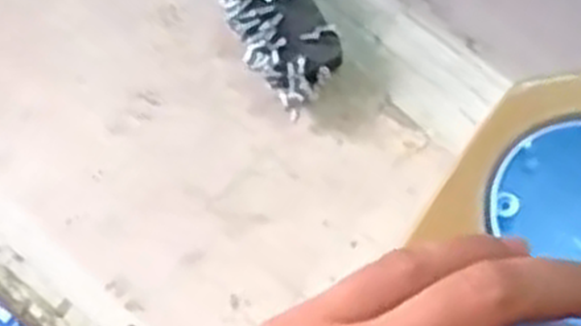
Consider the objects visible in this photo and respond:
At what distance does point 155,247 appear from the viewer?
0.35 m

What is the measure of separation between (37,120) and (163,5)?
0.06 metres

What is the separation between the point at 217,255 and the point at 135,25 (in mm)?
92

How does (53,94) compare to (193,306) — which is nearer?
(193,306)

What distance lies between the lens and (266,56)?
349mm

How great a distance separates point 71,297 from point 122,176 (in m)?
0.04

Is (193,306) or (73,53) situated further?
(73,53)

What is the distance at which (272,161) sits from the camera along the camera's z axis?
0.35m

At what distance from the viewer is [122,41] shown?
0.37 m

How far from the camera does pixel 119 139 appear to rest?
0.36 meters

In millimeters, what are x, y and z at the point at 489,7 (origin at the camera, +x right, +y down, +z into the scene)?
(72, -57, 364)

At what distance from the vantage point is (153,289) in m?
0.34

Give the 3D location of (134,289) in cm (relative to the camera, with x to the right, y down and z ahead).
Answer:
(-5.2, 4.2, 34.3)

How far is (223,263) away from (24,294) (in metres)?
0.07

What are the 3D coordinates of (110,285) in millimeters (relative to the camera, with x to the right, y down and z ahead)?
(-59, 40, 344)

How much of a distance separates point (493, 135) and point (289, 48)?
0.09 meters

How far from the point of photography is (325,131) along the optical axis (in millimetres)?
355

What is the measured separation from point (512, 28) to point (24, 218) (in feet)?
0.60

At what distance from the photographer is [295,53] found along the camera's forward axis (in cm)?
34.9

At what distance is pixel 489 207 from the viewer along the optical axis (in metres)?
0.29
